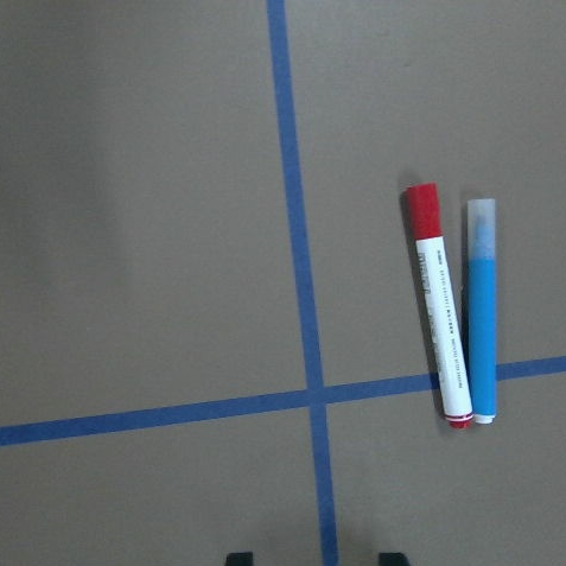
1. If you trim the photo inward from its left edge, which gets cut off first, the red cap @ <423, 196> or the blue tape grid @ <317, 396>?
The blue tape grid
2. With x set to the blue tape grid's center column, would img[:, x:] contain the red cap @ <423, 196>'s center?
Yes
